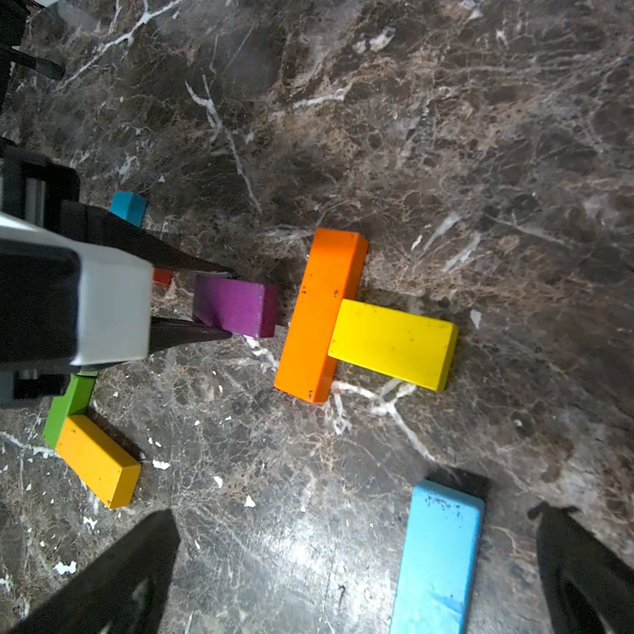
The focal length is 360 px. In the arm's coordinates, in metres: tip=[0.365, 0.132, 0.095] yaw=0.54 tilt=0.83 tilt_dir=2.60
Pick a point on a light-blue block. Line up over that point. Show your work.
Light-blue block: at (447, 513)
Spot straight below the gripper: (423, 488)
Error right in the picture ≈ 0.010 m
Error up in the picture ≈ -0.008 m
Picture right, in the arm's axes = (cos(yaw), sin(yaw)) = (cos(0.54), sin(0.54)) = (0.858, 0.514)
Picture up, in the arm's axes = (-sin(yaw), cos(yaw)) = (-0.514, 0.858)
Move = error right · picture right + error up · picture up = 0.010 · (0.858, 0.514) + (-0.008) · (-0.514, 0.858) = (0.013, -0.002) m
Target = tip + move = (0.365, 0.132) + (0.013, -0.002) = (0.378, 0.130) m
Distance to move = √(0.013² + (-0.002)²) = 0.013 m
Lined up already (within 0.02 m)? 0.013 < 0.02, so yes
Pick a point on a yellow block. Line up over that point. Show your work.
Yellow block: at (401, 344)
Spot straight below the gripper: (423, 488)
Error right in the picture ≈ -0.007 m
Error up in the picture ≈ 0.060 m
Picture right, in the arm's axes = (cos(yaw), sin(yaw)) = (cos(0.54), sin(0.54)) = (0.858, 0.514)
Picture up, in the arm's axes = (-sin(yaw), cos(yaw)) = (-0.514, 0.858)
Move = error right · picture right + error up · picture up = -0.007 · (0.858, 0.514) + 0.060 · (-0.514, 0.858) = (-0.037, 0.048) m
Target = tip + move = (0.365, 0.132) + (-0.037, 0.048) = (0.328, 0.180) m
Distance to move = √((-0.037)² + 0.048²) = 0.061 m
Lined up already (within 0.02 m)? 0.061 ≥ 0.02, so no
